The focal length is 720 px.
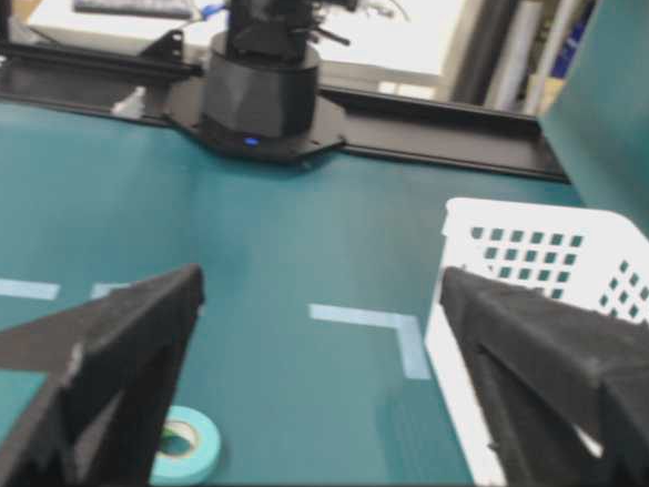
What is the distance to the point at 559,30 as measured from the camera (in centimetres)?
284.9

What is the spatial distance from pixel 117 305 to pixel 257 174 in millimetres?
628

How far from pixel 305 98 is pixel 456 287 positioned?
654 millimetres

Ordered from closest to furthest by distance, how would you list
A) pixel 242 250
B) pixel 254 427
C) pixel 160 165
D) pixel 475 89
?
pixel 254 427 < pixel 242 250 < pixel 160 165 < pixel 475 89

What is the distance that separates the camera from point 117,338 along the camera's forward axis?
4.04 inches

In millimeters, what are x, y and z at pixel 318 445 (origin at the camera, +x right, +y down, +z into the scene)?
(-4, 129, 457)

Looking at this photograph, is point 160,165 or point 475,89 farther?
point 475,89

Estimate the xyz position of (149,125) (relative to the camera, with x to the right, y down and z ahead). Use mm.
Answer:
(-191, -128, 785)

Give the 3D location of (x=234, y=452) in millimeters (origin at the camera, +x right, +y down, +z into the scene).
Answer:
(-55, 128, 440)

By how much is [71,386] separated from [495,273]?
48.1 cm

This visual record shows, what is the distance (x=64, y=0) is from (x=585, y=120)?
0.915 m

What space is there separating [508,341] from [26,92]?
0.799 m

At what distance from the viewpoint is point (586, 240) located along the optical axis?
53.3 centimetres

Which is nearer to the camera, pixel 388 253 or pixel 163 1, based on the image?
pixel 388 253

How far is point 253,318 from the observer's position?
54.7cm

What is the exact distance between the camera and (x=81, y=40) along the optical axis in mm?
1180

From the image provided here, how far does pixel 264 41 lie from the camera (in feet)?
2.441

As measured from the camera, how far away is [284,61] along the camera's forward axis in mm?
760

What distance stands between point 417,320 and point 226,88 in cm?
33.4

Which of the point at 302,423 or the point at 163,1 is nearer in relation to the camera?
the point at 302,423

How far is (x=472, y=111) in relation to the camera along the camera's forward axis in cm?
96.5

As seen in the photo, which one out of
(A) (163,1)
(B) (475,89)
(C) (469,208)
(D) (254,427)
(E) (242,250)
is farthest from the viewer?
(B) (475,89)

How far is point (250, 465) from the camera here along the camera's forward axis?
0.434 metres
